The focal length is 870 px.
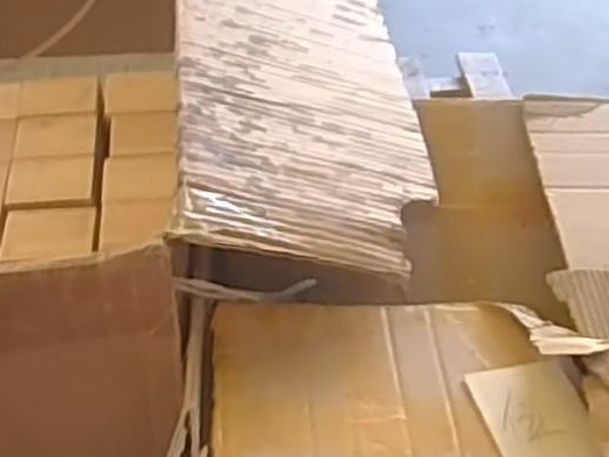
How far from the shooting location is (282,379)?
2.342ft

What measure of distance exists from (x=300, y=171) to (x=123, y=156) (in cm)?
36.9

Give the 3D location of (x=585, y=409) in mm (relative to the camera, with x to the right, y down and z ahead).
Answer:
(210, 136, 669)

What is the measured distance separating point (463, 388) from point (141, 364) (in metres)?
0.263

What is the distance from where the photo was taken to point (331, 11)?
100.5 cm

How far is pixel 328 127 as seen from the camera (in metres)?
0.836

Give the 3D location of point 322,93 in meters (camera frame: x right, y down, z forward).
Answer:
(0.017, -0.136, 0.871)

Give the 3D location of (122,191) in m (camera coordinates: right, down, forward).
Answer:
(-0.216, -0.045, 1.021)

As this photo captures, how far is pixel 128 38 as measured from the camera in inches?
49.88

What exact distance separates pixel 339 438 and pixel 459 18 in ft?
4.280

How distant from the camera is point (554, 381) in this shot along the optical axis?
0.713m

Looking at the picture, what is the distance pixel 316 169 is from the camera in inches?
30.77

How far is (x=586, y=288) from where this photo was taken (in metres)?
0.741

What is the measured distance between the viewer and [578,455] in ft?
2.170

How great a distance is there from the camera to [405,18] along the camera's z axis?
177.7 centimetres
